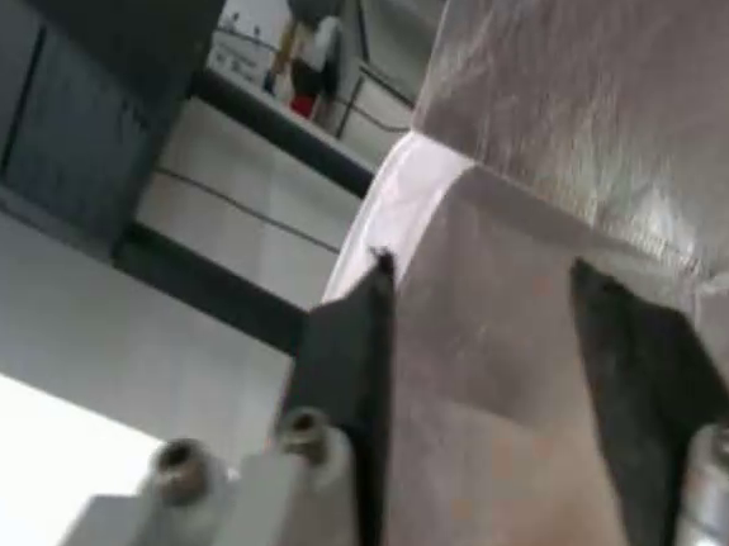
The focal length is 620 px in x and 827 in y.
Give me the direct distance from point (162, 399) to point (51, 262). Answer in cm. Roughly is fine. They're about 21cm apart.
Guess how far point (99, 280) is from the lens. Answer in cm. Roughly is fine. That's 91cm.
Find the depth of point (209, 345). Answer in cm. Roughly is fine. Maybe 94cm.
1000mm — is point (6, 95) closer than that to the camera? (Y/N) Y
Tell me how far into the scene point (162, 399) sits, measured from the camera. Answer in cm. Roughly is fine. About 84cm from the camera.
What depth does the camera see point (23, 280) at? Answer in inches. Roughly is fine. Its depth is about 33in.
